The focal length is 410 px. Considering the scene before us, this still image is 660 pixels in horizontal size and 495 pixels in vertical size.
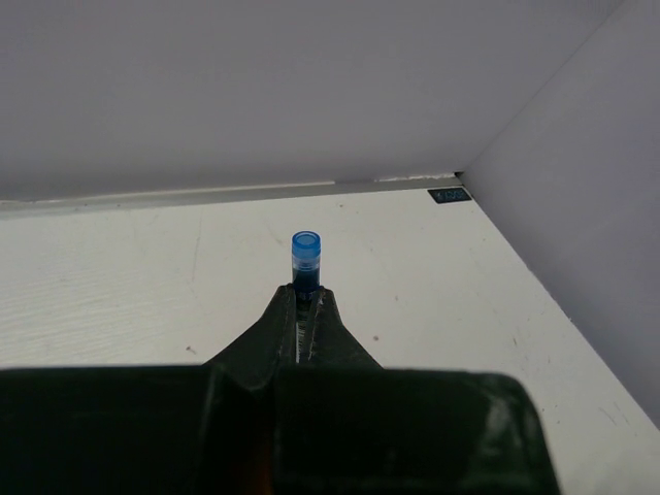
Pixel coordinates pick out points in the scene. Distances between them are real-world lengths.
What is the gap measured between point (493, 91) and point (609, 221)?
28.1 cm

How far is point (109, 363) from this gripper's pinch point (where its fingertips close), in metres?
0.257

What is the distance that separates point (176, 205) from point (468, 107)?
0.473 metres

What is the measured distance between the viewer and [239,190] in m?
0.535

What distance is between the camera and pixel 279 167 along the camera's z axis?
55.5 centimetres

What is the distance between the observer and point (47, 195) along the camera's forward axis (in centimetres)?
41.0

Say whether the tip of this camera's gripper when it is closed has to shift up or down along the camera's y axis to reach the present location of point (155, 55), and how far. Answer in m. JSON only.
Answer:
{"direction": "up", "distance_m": 0.183}

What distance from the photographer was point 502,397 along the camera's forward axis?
0.107ft

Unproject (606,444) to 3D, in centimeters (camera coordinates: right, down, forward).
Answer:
(36.8, 25.0, 51.8)

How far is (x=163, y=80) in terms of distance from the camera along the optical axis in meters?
0.364

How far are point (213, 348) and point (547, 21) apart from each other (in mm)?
595

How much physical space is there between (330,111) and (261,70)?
0.124m

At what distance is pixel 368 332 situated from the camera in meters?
0.463

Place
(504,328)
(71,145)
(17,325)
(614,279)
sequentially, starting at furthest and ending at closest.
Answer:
(614,279)
(504,328)
(71,145)
(17,325)

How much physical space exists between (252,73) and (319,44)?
7.4cm

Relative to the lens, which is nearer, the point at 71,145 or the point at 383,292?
the point at 71,145

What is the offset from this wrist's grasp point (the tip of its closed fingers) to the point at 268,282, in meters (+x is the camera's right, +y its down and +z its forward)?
(-0.053, 0.017, 0.296)

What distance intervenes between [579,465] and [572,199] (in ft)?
1.372

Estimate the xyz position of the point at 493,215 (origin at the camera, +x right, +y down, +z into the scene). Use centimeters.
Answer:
(33.9, -7.2, 79.8)

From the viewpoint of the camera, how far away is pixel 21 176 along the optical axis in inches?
14.98

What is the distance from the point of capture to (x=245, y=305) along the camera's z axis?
1.364ft

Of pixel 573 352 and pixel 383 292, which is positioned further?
pixel 573 352

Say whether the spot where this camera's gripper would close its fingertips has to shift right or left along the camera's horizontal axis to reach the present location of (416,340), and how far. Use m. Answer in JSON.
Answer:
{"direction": "right", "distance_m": 0.118}

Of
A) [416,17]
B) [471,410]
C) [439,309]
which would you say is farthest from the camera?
[439,309]

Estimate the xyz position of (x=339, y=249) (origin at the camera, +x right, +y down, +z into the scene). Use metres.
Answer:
(0.023, -0.003, 0.525)

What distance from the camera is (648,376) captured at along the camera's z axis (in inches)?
24.65
